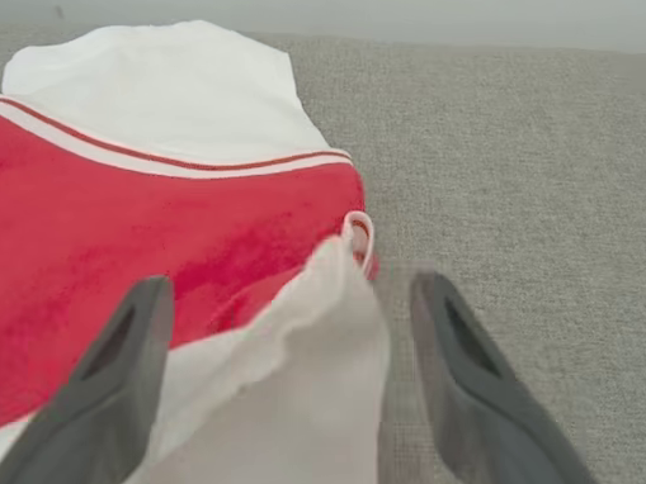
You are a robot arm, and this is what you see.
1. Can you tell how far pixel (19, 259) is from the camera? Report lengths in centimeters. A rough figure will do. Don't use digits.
Twenty-one centimetres
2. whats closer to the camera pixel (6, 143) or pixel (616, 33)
Pixel (6, 143)
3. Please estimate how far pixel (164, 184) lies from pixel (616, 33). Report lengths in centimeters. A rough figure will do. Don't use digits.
Forty-two centimetres
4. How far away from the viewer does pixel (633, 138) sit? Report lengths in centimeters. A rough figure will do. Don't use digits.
Thirty centimetres
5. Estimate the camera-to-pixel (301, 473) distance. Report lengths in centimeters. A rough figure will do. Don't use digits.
Seventeen centimetres
